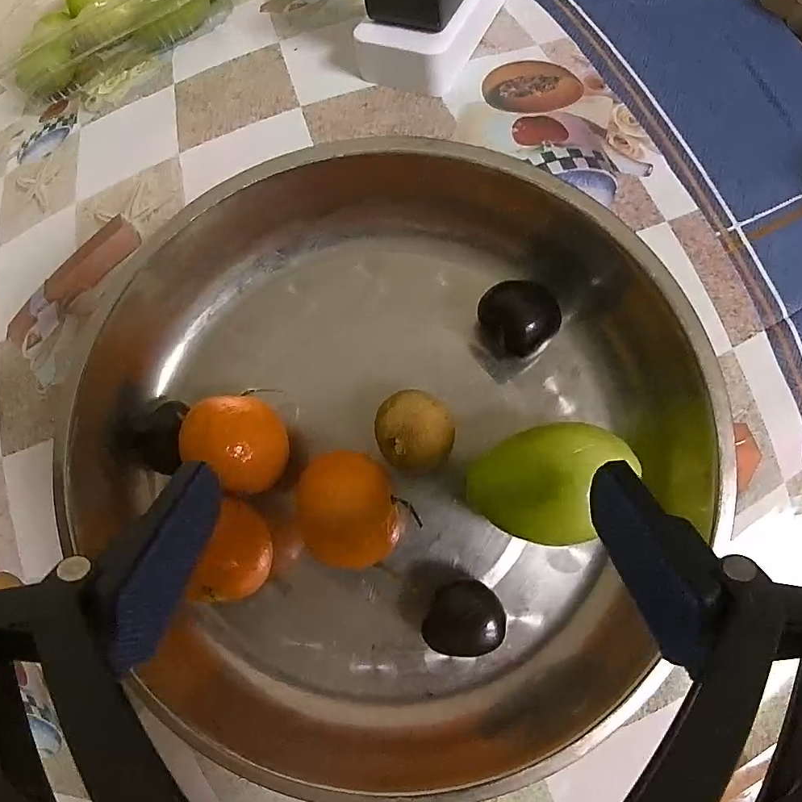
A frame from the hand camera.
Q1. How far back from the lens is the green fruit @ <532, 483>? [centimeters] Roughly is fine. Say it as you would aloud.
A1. thirteen centimetres

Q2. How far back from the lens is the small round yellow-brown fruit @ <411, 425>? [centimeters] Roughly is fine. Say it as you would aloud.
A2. fifteen centimetres

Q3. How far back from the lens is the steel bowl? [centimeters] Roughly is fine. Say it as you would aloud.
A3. nineteen centimetres

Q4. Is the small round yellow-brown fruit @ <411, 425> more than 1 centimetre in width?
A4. yes

